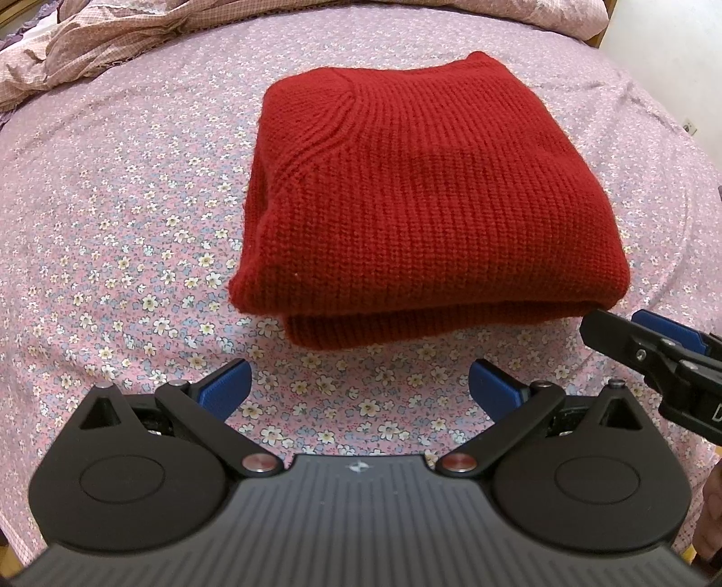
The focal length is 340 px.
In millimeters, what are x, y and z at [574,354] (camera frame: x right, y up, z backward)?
(142, -47, -188)

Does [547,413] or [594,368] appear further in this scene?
[594,368]

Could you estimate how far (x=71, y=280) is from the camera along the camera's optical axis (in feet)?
0.62

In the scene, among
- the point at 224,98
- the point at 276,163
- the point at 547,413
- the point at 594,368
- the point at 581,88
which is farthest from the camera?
the point at 581,88

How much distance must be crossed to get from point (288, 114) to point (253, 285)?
9.1 centimetres

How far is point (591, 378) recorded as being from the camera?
0.18m

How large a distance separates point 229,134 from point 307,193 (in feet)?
0.69

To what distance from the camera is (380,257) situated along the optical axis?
0.12m

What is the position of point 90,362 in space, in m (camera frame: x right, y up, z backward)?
(-0.176, -0.051, -0.163)

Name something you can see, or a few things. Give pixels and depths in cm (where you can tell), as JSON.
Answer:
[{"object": "flowered bed sheet", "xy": [118, 235], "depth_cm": 21.2}, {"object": "red knitted sweater", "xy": [424, 190], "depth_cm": 13.4}, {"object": "white wall", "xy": [677, 40]}]

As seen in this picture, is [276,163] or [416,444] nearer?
[276,163]

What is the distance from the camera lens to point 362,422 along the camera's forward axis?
0.17m

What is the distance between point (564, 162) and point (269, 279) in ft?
0.51

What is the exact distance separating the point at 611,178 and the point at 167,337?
422 millimetres

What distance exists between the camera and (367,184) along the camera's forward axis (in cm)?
13.1

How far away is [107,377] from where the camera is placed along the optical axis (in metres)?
0.16

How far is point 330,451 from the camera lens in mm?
160

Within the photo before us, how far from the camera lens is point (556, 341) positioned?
195 mm
